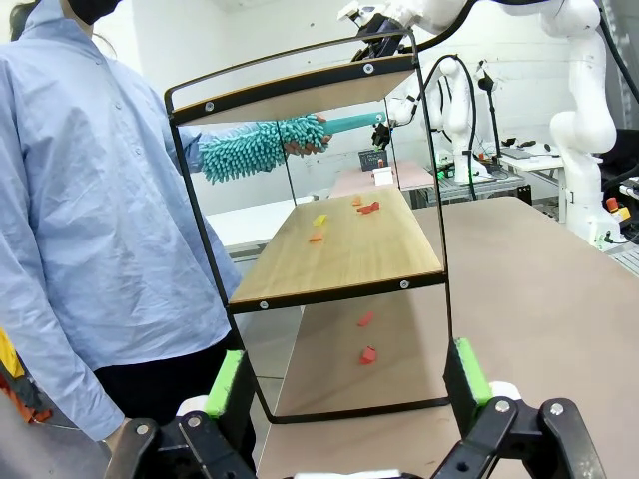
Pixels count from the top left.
(1) Given the spot at pixel (252, 22) and the spot at pixel (503, 399), return the one closer to the camera.
Solution: The spot at pixel (503, 399)
(2) nearer the camera? the spot at pixel (485, 418) or the spot at pixel (542, 104)
Solution: The spot at pixel (485, 418)
(3) Does the gap between the lens and the spot at pixel (465, 178) exceed 1 m?
Solution: Yes
(4) How much distance separates the camera from the spot at pixel (211, 40)? A rough figure will do.
Solution: 2.5 m
(5) Less than 1 m between the lens and the spot at pixel (121, 247)?
Solution: Yes
